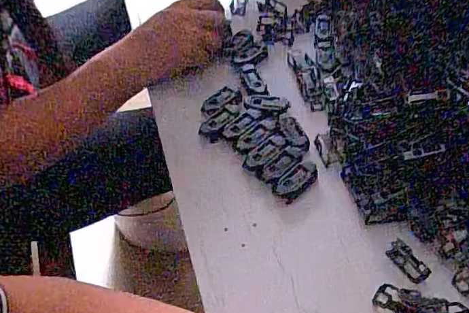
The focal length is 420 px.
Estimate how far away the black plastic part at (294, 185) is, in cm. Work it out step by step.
Edge pixels: (276, 197), (315, 164)
Real size ≈ 4.9 cm
Size in pixels = √((315 - 276)² + (197 - 164)²) = 51 px
Depth = focal length · real size / size in pixels = 420 · 4.9 / 51 = 40.4 cm
